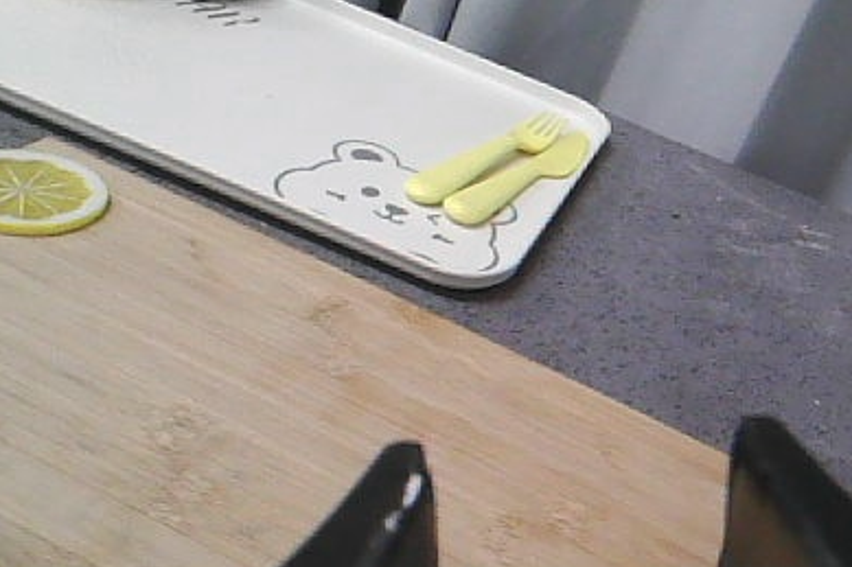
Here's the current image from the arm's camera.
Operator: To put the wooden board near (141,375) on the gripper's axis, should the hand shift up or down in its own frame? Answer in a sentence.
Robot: You'd move down.
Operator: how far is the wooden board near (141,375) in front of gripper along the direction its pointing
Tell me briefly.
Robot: 21.9 centimeters from the fingertips.
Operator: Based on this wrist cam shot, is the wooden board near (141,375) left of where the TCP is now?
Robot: Yes
